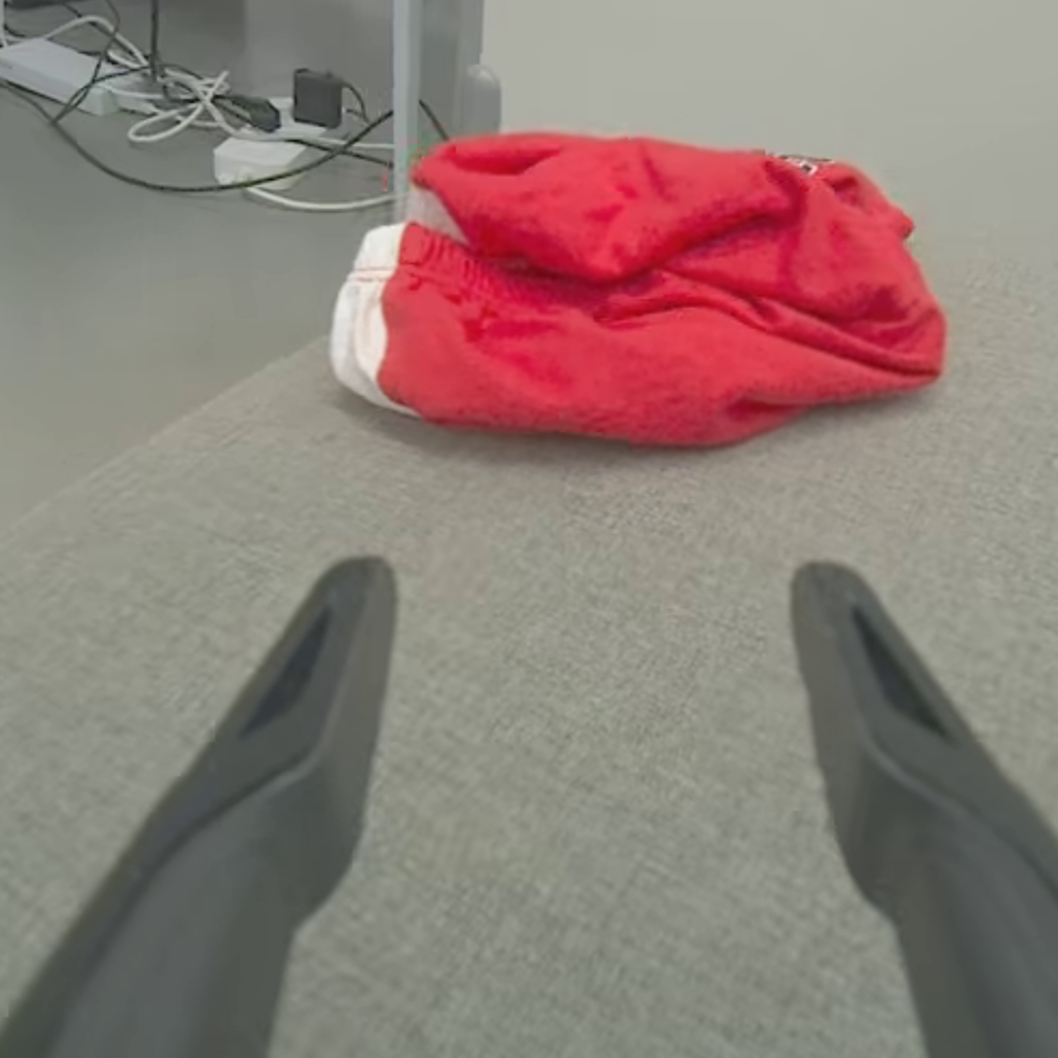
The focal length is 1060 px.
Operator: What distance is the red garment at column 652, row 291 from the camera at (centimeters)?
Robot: About 29.6 centimeters from the camera.
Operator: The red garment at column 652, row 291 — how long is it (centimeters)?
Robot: Approximately 16.9 centimeters.
